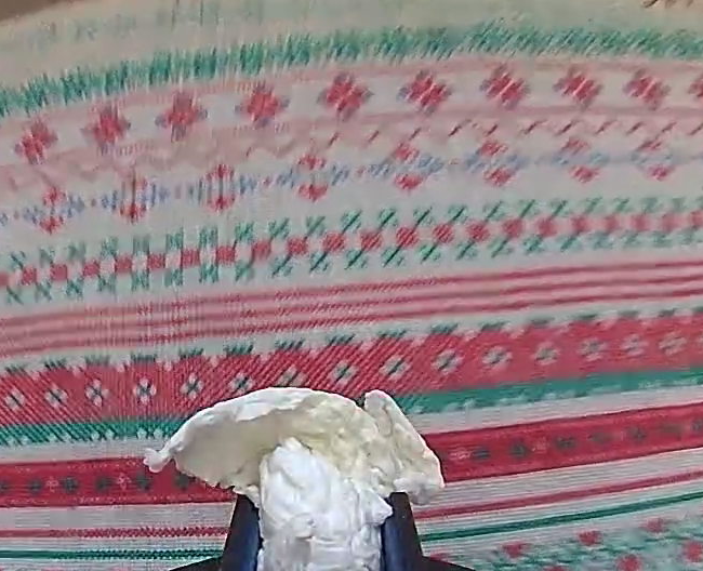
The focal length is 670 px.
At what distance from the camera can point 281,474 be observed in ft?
0.369

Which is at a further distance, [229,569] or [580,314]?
[580,314]

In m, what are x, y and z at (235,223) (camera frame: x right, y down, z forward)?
(-0.038, -0.020, 0.214)

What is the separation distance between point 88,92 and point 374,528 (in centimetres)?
20.7

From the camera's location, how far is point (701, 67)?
244mm

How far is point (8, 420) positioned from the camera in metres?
0.189

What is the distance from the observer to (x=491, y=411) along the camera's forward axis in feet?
0.615

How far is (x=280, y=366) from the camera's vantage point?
19.4cm

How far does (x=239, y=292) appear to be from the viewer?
0.204 meters

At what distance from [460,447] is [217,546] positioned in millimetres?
74

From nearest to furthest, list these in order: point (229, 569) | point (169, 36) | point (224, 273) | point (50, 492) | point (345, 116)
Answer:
1. point (229, 569)
2. point (50, 492)
3. point (224, 273)
4. point (345, 116)
5. point (169, 36)

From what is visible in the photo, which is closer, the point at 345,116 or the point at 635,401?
the point at 635,401

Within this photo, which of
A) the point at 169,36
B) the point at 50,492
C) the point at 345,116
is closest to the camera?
the point at 50,492

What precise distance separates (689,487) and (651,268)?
0.236 feet

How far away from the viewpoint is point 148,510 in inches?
6.98

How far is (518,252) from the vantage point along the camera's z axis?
20.8 cm

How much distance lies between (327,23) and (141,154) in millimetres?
90

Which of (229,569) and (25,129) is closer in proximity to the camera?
(229,569)

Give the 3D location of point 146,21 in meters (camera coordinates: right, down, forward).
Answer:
(-0.084, -0.113, 0.257)

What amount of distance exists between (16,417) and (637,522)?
19.2 cm

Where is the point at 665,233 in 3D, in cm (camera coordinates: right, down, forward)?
(10.8, -2.0, 21.1)

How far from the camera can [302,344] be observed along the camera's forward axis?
19.7 cm

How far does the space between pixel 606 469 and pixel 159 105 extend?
197mm
